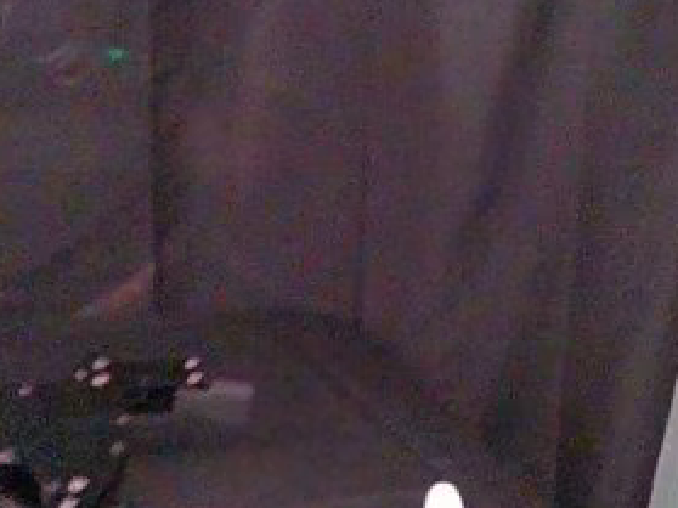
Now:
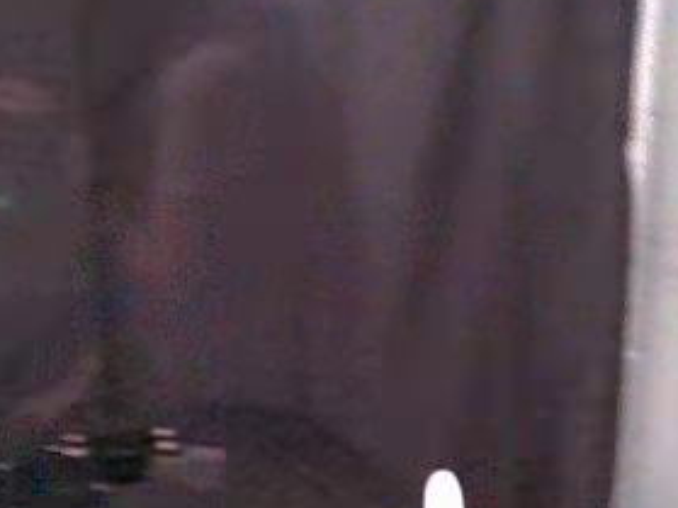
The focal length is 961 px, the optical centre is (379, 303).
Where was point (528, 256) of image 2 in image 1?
[601, 179]
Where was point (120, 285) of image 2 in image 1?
[176, 178]
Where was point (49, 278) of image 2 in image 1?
[105, 166]
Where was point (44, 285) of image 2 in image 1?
[99, 173]
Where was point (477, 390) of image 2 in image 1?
[534, 313]
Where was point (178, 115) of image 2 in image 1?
[245, 4]
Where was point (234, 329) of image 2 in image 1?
[289, 231]
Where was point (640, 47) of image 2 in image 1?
out of view
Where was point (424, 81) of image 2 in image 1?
out of view
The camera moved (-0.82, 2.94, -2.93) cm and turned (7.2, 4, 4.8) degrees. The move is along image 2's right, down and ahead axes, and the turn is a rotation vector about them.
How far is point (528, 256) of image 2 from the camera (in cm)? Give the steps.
In image 1: (601, 179)
Lens distortion: small
Corrected for the turn = (601, 179) rotated by (-7.2, -4, -4.8) degrees = (524, 286)
Parallax in y = 286 - 256 = 30 px
Pixels from centre = 286 - 303 = -17 px
Depth = (focal length · move down - pixels from centre · move ahead) / parallax = (961 · 2.94 - (-17) · (-2.93)) / 30 = (2825.34 - 49.81) / 30 = 2775.53 / 30 = 92.5 cm
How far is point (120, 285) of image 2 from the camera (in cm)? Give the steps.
In image 1: (176, 178)
Lens distortion: small
Corrected for the turn = (176, 178) rotated by (-7.2, -4, -4.8) degrees = (102, 319)
Parallax in y = 319 - 285 = 34 px
Pixels from centre = 319 - 303 = 16 px
Depth = (focal length · move down - pixels from centre · move ahead) / parallax = (961 · 2.94 - 16 · (-2.93)) / 34 = (2825.34 - (-46.88)) / 34 = 2872.22 / 34 = 84.5 cm
